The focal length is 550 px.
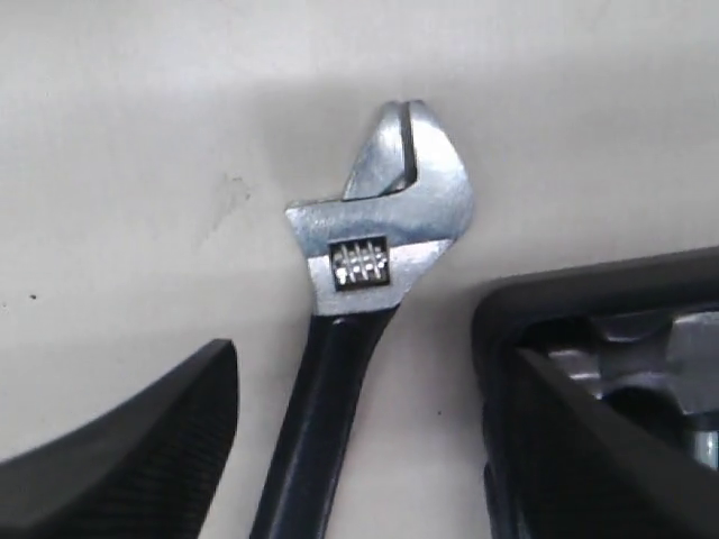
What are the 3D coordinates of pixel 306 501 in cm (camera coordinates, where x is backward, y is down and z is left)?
(-15.6, 7.1, 1.5)

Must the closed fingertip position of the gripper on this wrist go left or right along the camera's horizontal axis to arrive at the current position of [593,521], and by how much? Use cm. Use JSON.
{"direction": "right", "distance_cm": 3.1}

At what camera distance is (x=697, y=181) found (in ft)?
0.522

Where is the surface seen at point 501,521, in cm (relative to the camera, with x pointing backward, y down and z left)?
(-15.7, 7.7, -4.0)

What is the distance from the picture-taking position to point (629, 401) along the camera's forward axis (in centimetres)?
14.5

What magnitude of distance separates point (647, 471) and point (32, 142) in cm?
15.4

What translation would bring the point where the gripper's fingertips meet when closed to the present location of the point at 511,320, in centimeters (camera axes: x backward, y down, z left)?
(-2.4, -1.4, -3.8)

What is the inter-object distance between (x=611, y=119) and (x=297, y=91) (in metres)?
0.086

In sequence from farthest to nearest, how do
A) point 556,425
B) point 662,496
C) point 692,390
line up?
point 692,390
point 556,425
point 662,496

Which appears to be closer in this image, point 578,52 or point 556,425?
point 556,425

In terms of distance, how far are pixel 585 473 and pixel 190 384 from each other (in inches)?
2.48

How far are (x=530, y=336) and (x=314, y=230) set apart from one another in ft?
0.209

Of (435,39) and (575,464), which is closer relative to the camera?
(575,464)

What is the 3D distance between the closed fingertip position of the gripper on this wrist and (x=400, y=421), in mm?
56

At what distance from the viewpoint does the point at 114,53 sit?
142 millimetres

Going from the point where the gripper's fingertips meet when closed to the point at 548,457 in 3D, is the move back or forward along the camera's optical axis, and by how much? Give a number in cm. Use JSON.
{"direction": "back", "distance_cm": 2.5}

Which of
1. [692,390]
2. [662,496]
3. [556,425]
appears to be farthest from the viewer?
[692,390]

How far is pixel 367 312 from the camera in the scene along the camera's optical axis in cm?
14.9

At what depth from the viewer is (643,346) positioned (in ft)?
0.467

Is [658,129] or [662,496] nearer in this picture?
[662,496]

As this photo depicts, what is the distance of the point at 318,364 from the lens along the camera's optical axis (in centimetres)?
14.9

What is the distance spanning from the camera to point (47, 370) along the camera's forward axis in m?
0.161

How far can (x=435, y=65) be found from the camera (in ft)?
0.483

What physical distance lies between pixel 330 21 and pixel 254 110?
1.19 inches

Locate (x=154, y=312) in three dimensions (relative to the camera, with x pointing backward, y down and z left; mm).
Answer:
(-159, 19, 58)

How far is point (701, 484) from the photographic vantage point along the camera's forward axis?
0.069 m
